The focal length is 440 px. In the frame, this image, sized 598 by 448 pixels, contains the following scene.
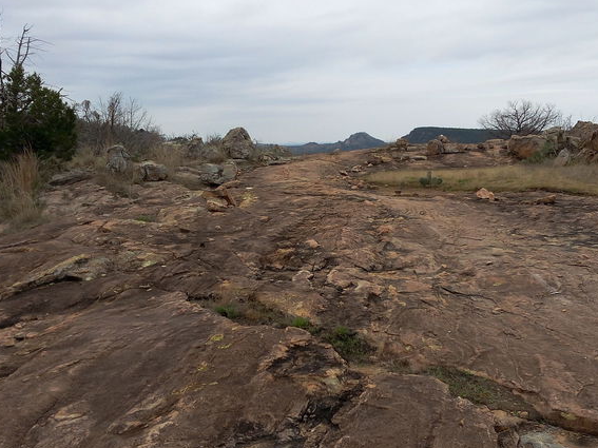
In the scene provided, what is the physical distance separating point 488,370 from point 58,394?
255cm

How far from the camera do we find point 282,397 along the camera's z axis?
8.13 feet

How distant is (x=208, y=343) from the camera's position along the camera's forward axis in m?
3.00

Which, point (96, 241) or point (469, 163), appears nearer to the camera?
point (96, 241)

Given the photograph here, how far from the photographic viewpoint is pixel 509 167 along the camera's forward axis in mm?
11667

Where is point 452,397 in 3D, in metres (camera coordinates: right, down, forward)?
(0.87, 0.99, 2.42)

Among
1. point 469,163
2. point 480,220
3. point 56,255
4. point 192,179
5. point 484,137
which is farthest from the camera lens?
point 484,137

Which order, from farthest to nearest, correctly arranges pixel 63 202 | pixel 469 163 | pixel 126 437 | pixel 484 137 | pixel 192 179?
1. pixel 484 137
2. pixel 469 163
3. pixel 192 179
4. pixel 63 202
5. pixel 126 437

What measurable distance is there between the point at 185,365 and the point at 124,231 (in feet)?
9.40

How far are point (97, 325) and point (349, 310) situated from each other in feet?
6.22

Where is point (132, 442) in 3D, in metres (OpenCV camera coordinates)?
(-0.79, 1.04, 2.18)

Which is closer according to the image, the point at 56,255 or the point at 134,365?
the point at 134,365

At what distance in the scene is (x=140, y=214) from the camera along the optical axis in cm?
631

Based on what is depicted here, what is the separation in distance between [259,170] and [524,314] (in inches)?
377

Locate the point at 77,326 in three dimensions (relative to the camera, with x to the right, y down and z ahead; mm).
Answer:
(-1611, 754, 3415)

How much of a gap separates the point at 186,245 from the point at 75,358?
224 cm

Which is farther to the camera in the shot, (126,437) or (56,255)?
(56,255)

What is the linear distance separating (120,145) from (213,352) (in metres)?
9.57

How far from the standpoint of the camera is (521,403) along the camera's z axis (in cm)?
242

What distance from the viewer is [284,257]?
15.9 ft

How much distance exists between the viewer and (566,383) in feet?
8.22

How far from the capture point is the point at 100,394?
2.58 metres

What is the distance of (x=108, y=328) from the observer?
332cm
